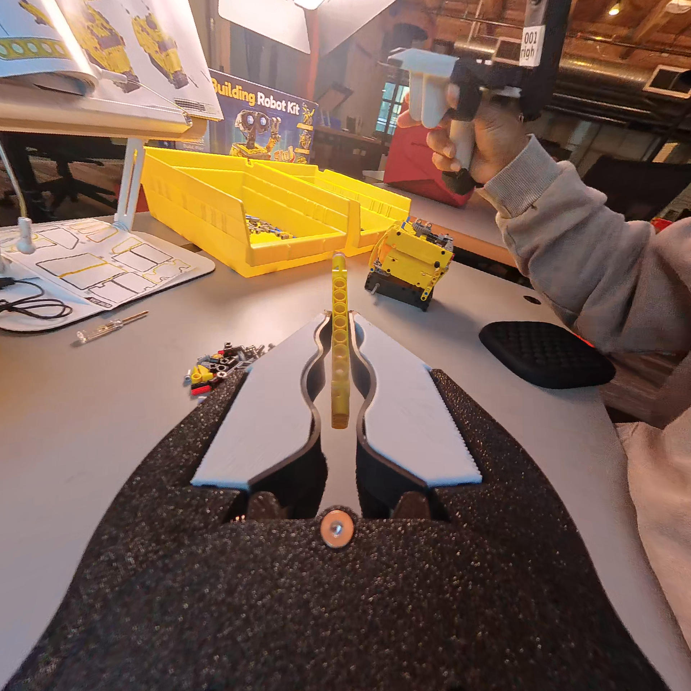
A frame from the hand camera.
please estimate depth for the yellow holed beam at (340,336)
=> about 12.9 cm
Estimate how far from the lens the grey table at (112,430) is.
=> about 19.7 cm
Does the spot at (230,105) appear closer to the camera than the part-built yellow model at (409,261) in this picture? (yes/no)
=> no
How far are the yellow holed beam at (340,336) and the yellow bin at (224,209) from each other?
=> about 32.0 cm
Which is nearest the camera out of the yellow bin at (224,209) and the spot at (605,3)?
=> the yellow bin at (224,209)
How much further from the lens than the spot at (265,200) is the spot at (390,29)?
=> about 332.4 cm
